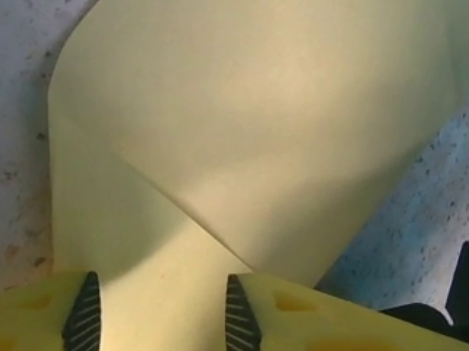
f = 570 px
[request] Forward distance along the gripper's axis, fingertips to the paper near (253, 85)?
[reply] About 3.8 centimeters
[request] For this frame, decide whether the end effector is aligned with the paper near (253, 85) to within 4.8 centimeters. Answer yes or no.
[reply] Yes
